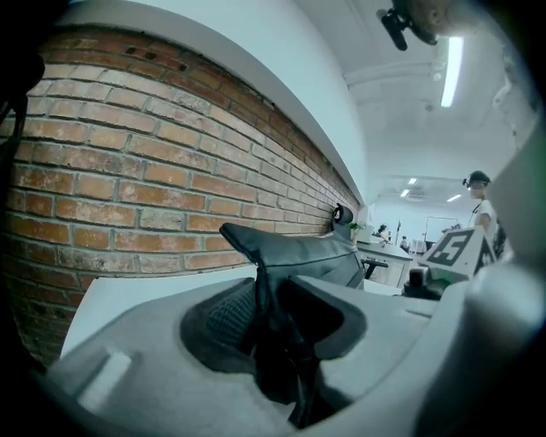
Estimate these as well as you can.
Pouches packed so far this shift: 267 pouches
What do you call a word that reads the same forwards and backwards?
A word that reads the same both ways is called a palindrome.
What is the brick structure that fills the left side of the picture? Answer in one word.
Wall
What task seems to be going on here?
Handling a dark pouch
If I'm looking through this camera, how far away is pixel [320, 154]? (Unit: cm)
84.1
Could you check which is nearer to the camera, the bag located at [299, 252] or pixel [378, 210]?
bag located at [299, 252]
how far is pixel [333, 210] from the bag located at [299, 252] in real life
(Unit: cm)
117.0
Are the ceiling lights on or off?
The ceiling lights are on.
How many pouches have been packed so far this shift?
267 pouches
